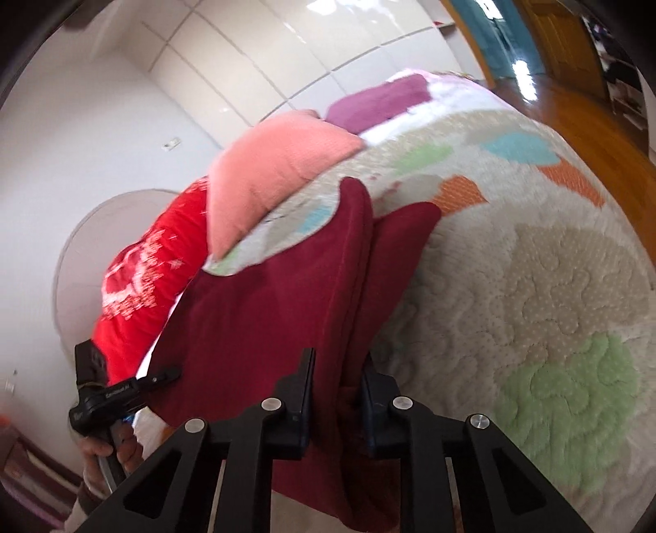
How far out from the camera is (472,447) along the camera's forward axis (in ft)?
0.179

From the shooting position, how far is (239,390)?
0.219 meters

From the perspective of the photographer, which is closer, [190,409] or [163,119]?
[190,409]

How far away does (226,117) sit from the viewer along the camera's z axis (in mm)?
1716

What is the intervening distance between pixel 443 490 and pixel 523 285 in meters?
0.144

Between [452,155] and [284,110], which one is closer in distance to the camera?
[452,155]

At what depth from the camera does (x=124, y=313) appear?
511 millimetres

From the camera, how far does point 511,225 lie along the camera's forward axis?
0.519 feet

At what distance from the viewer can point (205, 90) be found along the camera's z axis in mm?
1463

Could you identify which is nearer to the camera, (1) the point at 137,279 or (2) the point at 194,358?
(2) the point at 194,358

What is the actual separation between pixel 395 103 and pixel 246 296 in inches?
22.56

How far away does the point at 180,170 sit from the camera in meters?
1.629

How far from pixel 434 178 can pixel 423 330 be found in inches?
6.93

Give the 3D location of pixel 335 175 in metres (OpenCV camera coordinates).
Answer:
(0.011, -0.214, 0.437)

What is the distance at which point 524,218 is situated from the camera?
0.152m

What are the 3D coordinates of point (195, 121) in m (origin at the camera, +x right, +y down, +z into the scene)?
(-1.267, -1.602, 1.743)

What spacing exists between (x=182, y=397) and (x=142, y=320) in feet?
1.400
